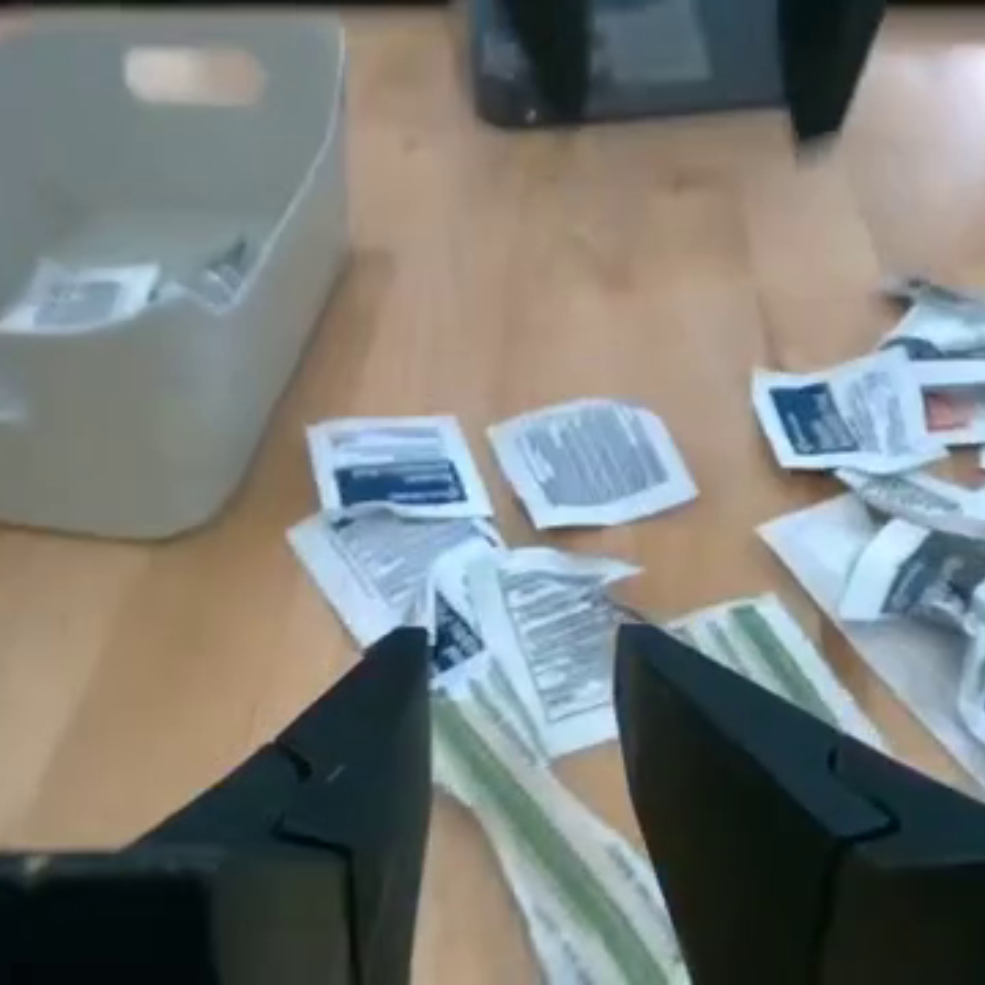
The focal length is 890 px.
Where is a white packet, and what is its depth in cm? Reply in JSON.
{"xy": [586, 455], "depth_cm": 27.2}
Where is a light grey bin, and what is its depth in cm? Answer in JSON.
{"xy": [83, 428], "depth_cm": 22.4}
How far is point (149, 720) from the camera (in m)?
0.219
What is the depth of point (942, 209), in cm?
36.5
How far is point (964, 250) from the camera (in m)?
0.344
